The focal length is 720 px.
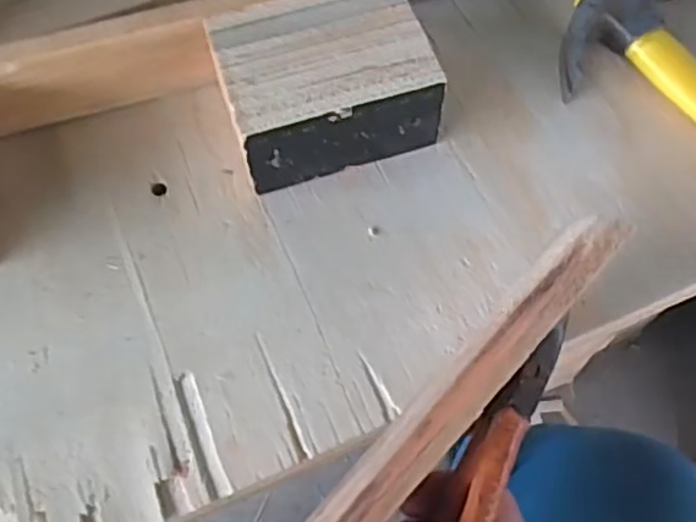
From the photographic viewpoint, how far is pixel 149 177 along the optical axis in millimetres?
458

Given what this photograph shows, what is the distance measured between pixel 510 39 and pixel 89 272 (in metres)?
0.316

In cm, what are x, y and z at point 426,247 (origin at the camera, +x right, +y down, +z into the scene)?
(4.6, -0.8, 42.7)

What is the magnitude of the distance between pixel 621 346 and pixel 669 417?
119mm

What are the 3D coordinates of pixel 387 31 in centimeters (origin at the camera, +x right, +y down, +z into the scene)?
(2.3, -13.4, 41.9)

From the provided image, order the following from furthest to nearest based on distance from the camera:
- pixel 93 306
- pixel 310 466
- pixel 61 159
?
pixel 61 159
pixel 93 306
pixel 310 466

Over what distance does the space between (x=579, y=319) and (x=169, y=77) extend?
288 millimetres

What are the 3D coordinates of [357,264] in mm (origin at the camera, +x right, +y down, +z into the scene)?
(6, 2, 423)

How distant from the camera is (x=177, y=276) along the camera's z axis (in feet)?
1.391

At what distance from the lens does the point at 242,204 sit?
44.3cm

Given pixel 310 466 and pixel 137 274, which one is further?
pixel 137 274

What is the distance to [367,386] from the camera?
15.34 inches

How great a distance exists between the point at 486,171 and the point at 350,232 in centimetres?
9.4

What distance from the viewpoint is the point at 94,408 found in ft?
1.282

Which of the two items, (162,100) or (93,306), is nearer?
(93,306)

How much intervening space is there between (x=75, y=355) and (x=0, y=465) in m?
0.065

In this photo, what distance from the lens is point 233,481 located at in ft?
1.217

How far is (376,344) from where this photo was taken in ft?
1.314

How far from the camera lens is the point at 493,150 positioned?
455 millimetres

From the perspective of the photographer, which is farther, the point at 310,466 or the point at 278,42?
the point at 278,42

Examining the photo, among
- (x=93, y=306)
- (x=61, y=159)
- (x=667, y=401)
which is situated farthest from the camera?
(x=667, y=401)

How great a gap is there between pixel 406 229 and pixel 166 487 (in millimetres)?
194

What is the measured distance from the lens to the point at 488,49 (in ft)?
1.612
